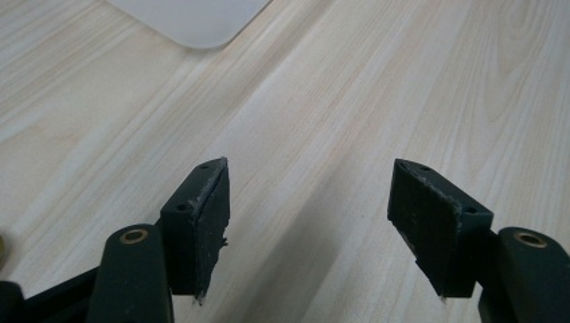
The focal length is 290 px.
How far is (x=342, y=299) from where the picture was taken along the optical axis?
121mm

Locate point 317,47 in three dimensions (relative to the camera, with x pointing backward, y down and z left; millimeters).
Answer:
(-174, -68, -20)

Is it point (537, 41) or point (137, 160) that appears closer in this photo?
point (137, 160)

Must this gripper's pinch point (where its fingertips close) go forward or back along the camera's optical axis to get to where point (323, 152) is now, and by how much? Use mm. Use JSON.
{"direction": "forward", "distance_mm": 33}

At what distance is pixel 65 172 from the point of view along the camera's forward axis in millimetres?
124

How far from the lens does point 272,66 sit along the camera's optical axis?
0.16m

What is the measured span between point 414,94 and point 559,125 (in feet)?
0.31

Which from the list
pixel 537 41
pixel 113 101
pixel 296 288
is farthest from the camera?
pixel 537 41

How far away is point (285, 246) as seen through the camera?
126 mm

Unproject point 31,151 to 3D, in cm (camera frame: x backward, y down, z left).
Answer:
(-12.5, -0.4, 11.0)

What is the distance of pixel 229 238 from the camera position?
0.406ft

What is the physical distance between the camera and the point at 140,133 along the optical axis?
136 millimetres

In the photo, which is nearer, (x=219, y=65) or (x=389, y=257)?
(x=389, y=257)

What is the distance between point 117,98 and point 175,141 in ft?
0.12

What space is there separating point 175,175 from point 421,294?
12.0 centimetres

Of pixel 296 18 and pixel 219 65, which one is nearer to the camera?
pixel 219 65

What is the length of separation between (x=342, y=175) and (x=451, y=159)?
6.3 centimetres

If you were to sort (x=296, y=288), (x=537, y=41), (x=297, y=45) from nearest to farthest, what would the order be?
(x=296, y=288)
(x=297, y=45)
(x=537, y=41)

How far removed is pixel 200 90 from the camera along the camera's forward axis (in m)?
0.15

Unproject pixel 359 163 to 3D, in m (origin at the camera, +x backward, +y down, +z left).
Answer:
(-0.147, 0.001, -0.038)

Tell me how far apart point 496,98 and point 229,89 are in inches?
6.39

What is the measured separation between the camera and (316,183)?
0.458 ft

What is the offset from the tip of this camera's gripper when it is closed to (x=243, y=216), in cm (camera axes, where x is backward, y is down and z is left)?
(-1.5, 1.6, 2.8)

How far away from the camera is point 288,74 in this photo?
0.16m

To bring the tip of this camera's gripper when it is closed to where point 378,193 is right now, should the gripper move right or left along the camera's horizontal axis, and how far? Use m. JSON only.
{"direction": "right", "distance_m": 0.036}

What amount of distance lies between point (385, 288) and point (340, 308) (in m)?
0.02

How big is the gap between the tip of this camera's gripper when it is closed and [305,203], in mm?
24
